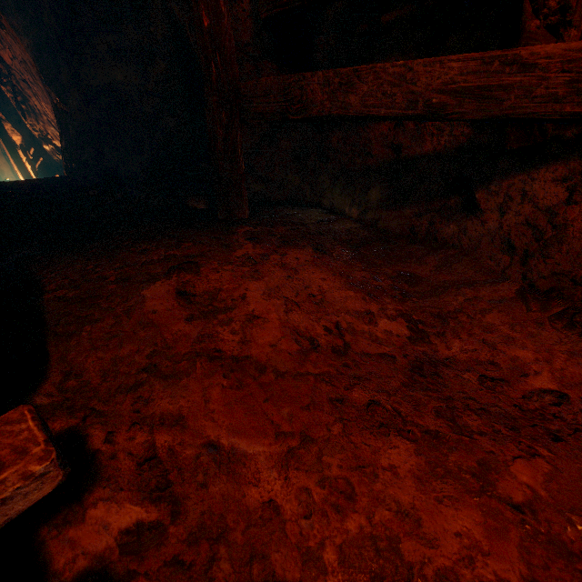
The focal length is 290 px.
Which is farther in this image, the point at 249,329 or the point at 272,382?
the point at 249,329

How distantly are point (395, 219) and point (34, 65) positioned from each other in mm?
6784

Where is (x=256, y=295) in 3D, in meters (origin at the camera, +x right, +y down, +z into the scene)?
(-0.17, 0.02, 1.45)

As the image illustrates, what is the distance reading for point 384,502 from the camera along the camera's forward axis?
0.76 meters

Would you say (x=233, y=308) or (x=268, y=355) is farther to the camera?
(x=233, y=308)

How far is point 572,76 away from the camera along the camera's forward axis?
1.05m

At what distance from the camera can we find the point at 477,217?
1.60 meters

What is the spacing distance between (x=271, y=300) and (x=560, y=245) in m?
1.30

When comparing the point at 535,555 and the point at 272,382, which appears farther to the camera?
the point at 272,382

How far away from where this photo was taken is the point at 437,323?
1.40 m

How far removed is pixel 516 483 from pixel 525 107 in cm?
135

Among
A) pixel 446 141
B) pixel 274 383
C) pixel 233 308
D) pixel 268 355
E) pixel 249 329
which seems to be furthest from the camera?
pixel 446 141

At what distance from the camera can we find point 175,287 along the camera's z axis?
1.49 m

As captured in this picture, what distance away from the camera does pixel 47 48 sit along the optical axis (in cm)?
431

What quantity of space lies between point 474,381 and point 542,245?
0.73m

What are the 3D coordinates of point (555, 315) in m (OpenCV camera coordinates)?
(1.11, 0.10, 1.23)

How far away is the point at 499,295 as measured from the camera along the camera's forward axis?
1394 millimetres

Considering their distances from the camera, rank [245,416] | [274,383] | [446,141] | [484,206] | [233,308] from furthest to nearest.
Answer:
1. [446,141]
2. [484,206]
3. [233,308]
4. [274,383]
5. [245,416]

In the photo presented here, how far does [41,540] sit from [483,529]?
3.46 feet

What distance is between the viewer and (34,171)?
745cm

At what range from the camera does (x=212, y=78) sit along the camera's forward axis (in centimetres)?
192

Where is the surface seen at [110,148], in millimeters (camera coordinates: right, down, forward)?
(-2631, -2075, 4242)

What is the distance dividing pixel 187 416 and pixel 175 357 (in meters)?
0.29
